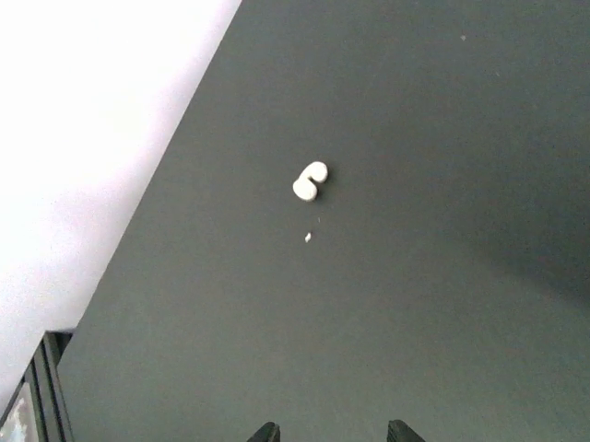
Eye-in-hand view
| farther object (the surface at 35,371 | the surface at 218,89) | The surface at 35,371 |
| distance the surface at 428,36 to the surface at 119,394 | 0.401 m |
| 3D dist the surface at 218,89 to the surface at 387,214 | 0.274 m |
| further back: the surface at 47,187 or the surface at 210,375 | The surface at 47,187 |
| the surface at 119,394 depth beyond the surface at 428,36 | 0.129 m |
| viewer distance to the surface at 387,214 | 0.235 m |
| 3D distance between the surface at 210,375 and the surface at 47,187 | 0.314 m |
